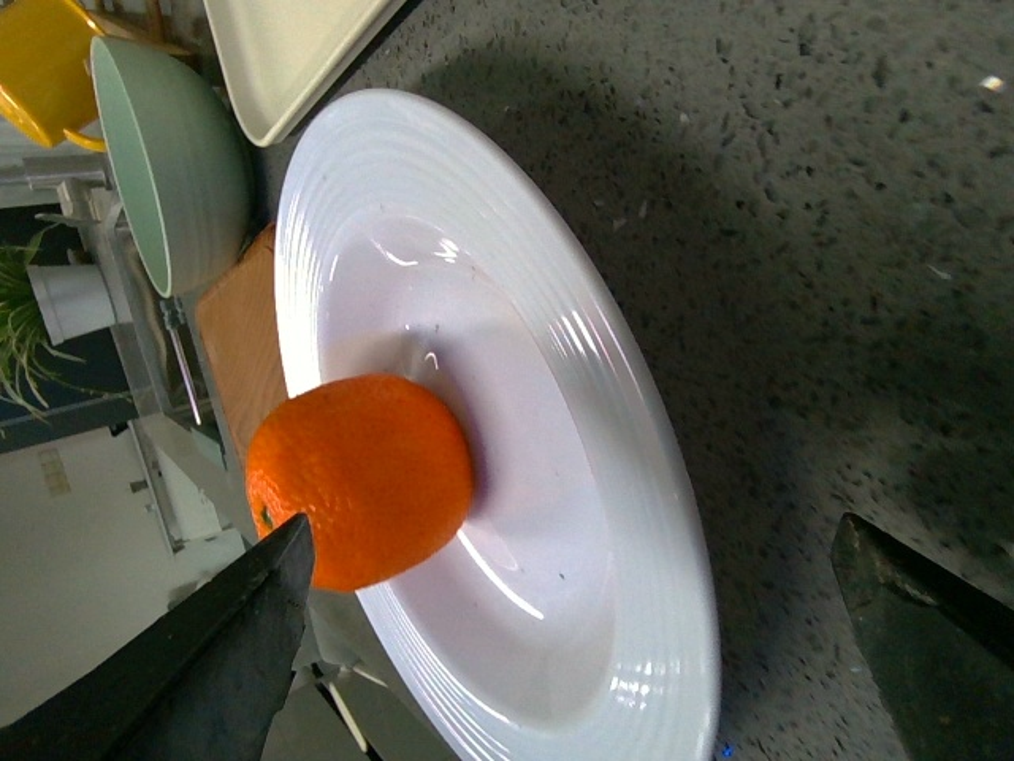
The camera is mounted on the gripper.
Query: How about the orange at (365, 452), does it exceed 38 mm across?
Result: yes
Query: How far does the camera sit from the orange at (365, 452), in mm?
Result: 189 mm
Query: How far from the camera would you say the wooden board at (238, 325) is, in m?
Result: 0.415 m
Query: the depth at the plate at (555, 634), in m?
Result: 0.191 m
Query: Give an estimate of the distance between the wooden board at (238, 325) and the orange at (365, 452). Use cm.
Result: 27.0 cm
